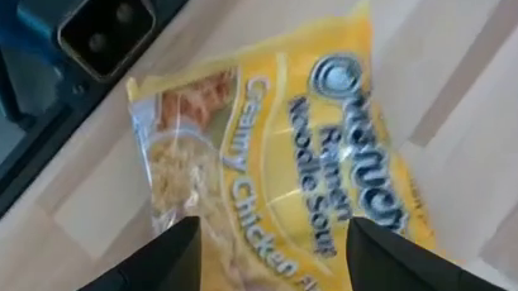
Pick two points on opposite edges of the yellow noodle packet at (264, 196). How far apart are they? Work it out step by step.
Actual size ≈ 10.0 cm
Opposite edges: (154, 228), (399, 157)
Size in the image = √((399 − 154)² + (228 − 157)²) = 255 px
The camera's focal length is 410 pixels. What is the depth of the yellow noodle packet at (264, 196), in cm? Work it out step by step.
Depth = focal length × actual size / size in the image = 410 × 10.0 / 255 = 16.1 cm
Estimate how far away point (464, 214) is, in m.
0.179
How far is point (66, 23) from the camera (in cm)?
16.7
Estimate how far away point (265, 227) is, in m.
0.150
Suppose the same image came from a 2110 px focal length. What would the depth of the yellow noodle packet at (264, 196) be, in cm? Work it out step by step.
Depth = focal length × actual size / size in the image = 2110 × 10.0 / 255 = 82.7 cm
